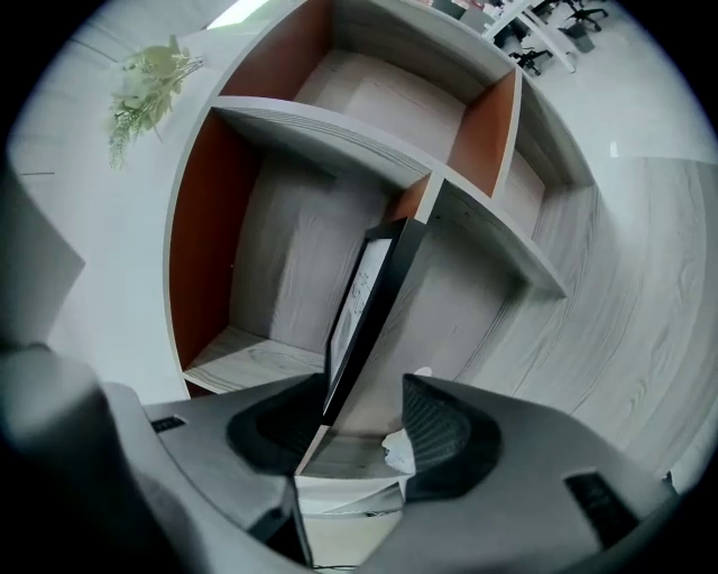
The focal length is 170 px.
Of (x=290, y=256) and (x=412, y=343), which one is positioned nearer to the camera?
(x=290, y=256)

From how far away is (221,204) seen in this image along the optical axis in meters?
0.159

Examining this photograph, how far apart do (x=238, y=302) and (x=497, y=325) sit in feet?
1.748

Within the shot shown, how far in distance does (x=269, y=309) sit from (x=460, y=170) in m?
0.361

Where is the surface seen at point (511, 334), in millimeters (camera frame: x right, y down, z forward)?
(315, 99, 283)

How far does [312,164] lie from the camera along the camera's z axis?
0.620 feet

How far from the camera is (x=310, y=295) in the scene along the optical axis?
27.0 cm

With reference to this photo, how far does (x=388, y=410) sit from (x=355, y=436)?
6.04 inches

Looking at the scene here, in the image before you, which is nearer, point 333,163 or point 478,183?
point 478,183

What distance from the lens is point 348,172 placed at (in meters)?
0.182

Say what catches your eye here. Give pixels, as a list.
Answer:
- shelf (302, 122)

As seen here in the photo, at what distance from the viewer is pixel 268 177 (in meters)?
0.206

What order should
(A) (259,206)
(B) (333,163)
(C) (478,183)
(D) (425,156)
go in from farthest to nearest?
(A) (259,206), (B) (333,163), (C) (478,183), (D) (425,156)

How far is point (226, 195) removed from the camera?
16.0 centimetres

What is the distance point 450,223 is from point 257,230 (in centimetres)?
28.7

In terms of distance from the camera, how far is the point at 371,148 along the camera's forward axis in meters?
0.114

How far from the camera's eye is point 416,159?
10.8 cm

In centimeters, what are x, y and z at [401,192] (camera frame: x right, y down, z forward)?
(4.6, -11.4, 18.4)
